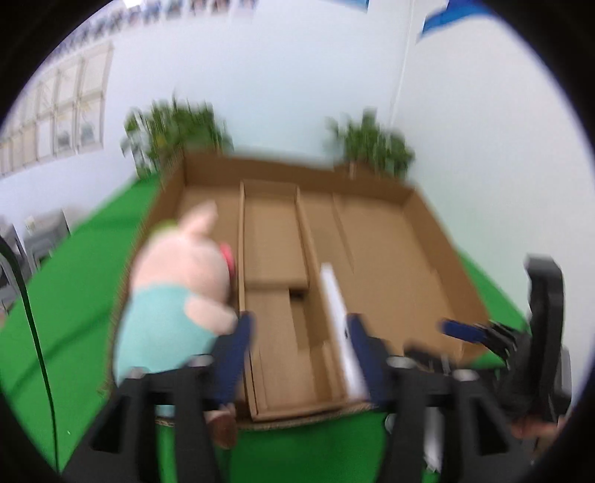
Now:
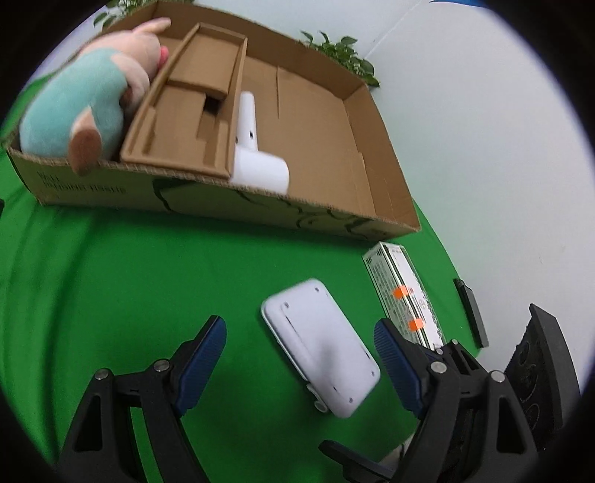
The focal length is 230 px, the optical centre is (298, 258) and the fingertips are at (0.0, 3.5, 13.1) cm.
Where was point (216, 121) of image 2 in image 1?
[306, 314]
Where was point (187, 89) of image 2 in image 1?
[268, 290]
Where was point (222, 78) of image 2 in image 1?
[297, 262]
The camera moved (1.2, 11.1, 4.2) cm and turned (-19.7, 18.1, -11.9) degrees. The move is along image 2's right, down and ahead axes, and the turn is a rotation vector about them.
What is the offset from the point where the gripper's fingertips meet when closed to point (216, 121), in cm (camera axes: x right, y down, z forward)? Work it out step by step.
In image 1: (306, 314)
Lens distortion: too large to triangulate
Estimated depth ≈ 20.0 cm
Right of the camera ≈ -8.7 cm
Down from the camera ≈ -14.5 cm
From the fingertips = (right, down, depth) − fingertips = (-8.7, -14.5, 20.0) − (0.0, 3.5, 13.1) = (-8.7, -18.0, 6.9) cm
Between the fingers? no
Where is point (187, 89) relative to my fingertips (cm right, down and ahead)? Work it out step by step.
In image 1: (268, 290)
Lens distortion: too large to triangulate
Estimated depth ≈ 16.4 cm
Right of the camera ≈ -11.2 cm
Down from the camera ≈ -17.0 cm
From the fingertips = (right, down, depth) − fingertips = (-11.2, -17.0, 16.4) − (0.0, 3.5, 13.1) = (-11.2, -20.5, 3.3) cm
Between the fingers? no
